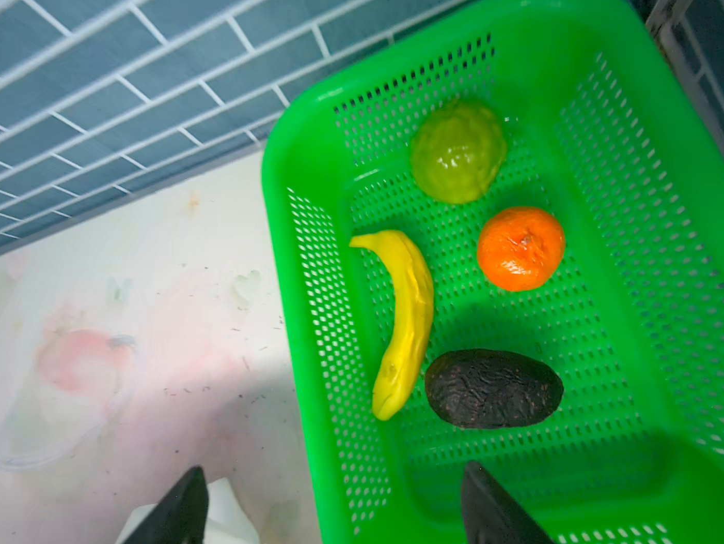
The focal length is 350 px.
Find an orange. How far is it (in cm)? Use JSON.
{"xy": [521, 241], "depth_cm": 25.8}
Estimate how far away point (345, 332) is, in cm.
30.5
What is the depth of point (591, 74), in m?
0.246
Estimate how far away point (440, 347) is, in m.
0.306
